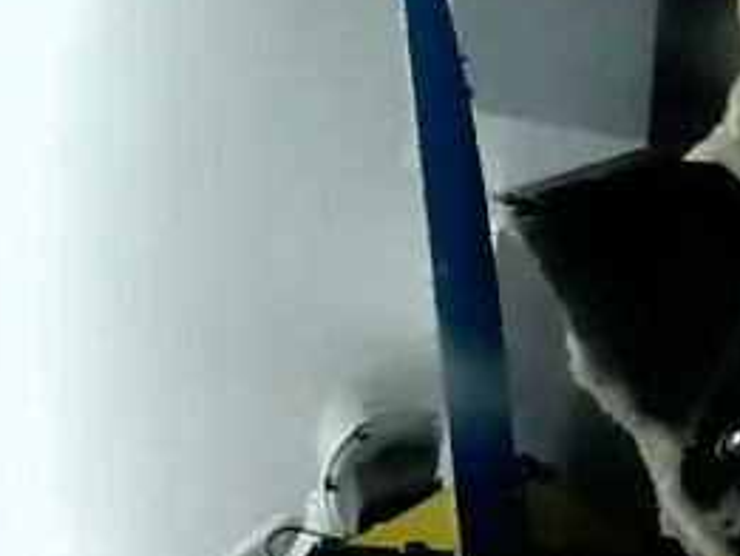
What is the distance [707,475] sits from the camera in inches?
4.57

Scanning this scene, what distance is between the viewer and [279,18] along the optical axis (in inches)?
60.84

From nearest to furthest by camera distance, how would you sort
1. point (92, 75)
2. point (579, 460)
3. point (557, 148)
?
point (579, 460) < point (557, 148) < point (92, 75)

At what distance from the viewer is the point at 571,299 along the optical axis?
0.117 metres

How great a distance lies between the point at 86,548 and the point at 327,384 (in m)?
1.026

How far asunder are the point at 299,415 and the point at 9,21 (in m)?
1.563

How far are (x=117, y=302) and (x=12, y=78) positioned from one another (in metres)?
0.797

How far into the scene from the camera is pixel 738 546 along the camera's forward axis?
0.409 ft

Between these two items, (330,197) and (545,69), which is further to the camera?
(330,197)

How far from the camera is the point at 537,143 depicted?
454 millimetres

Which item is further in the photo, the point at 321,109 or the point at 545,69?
the point at 321,109

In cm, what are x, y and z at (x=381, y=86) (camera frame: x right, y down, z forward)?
(1.8, -51.7, 157.5)

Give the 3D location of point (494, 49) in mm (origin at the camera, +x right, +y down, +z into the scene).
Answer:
(72, -140, 342)

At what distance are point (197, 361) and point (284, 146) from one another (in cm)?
65.6

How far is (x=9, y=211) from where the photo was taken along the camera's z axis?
1.643 metres

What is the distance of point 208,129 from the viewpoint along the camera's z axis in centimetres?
160.0

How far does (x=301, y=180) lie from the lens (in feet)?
5.310

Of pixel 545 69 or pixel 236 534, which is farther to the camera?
pixel 236 534

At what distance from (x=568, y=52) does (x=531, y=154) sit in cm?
15.8

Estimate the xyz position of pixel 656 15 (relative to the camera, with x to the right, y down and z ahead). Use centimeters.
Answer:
(18.6, -18.0, 34.4)

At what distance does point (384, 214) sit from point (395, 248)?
9.8cm

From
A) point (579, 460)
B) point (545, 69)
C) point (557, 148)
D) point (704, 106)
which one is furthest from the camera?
point (557, 148)

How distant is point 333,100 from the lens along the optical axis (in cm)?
158.2
